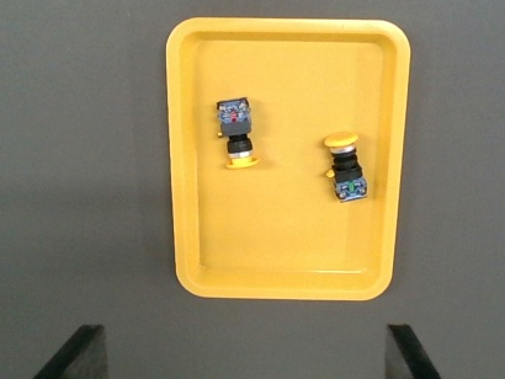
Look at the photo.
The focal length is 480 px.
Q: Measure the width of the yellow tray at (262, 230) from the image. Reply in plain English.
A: Width-wise, the yellow tray at (262, 230) comes in at 26.2 centimeters.
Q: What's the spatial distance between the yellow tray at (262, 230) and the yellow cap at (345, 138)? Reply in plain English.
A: From the yellow tray at (262, 230) to the yellow cap at (345, 138) it is 15.8 centimeters.
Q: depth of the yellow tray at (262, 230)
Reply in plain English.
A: Seen from the camera, the yellow tray at (262, 230) lies at a depth of 59.9 centimeters.
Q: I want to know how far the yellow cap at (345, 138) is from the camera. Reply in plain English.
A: Looking through the camera, the yellow cap at (345, 138) is about 53.4 centimeters away.
